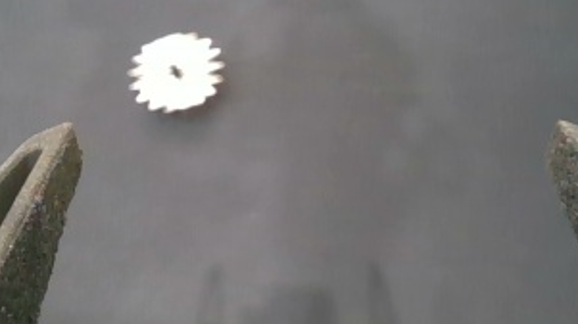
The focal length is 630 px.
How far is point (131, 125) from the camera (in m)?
0.424
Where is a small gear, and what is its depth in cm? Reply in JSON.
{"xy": [177, 77], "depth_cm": 40.2}
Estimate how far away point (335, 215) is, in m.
0.411
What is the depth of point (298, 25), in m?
0.431
